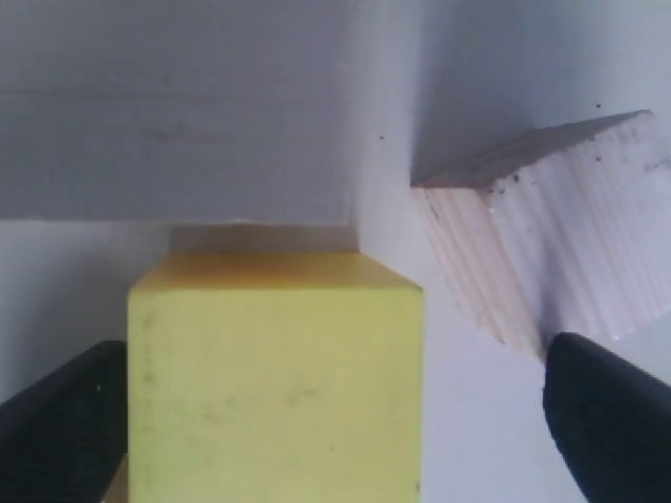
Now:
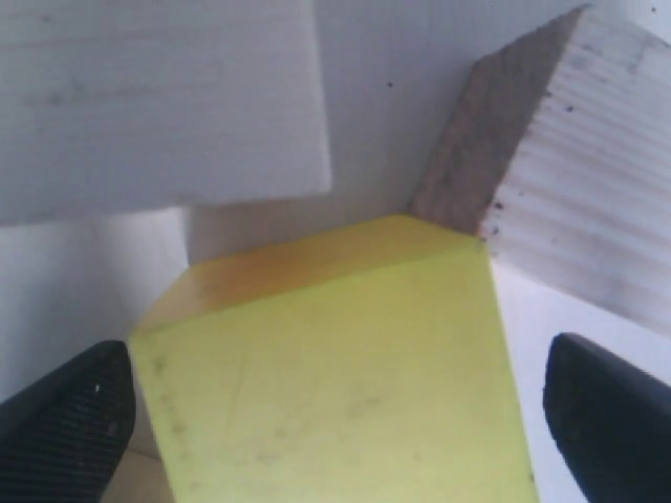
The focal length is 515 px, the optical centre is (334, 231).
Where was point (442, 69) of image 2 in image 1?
[431, 134]
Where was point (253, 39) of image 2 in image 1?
[320, 119]
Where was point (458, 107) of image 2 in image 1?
[440, 166]
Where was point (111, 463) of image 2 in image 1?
on the gripper
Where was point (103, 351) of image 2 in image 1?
on the gripper
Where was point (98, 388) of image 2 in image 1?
on the gripper
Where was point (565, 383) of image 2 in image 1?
on the gripper
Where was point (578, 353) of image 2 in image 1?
on the gripper
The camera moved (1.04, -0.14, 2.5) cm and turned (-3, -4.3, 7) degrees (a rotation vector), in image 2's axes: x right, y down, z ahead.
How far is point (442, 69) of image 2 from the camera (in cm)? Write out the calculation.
In image 1: (431, 134)
Lens distortion: small
With the camera's turn undone = (431, 134) rotated by (3, 4.3, -7) degrees = (458, 90)
Disparity in y = 90 − 69 = 21 px
Pixels from centre = 90 − 231 = -141 px
Depth = (focal length × move down − pixels from centre × move ahead) / disparity = (515 × (-0.14) − (-141) × 2.5) / 21 = (-72.1 − (-352.5)) / 21 = 280.4 / 21 = 13.4 cm
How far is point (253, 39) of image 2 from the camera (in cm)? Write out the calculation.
In image 1: (320, 119)
Lens distortion: small
With the camera's turn undone = (320, 119) rotated by (3, 4.3, -7) degrees = (343, 91)
Disparity in x = 343 − 253 = 90 px
Pixels from centre = 343 − 334 = 9 px
Depth = (focal length × move right − pixels from centre × move ahead) / disparity = (515 × 1.04 − 9 × 2.5) / 90 = (535.6 − 22.5) / 90 = 513.1 / 90 = 5.7 cm
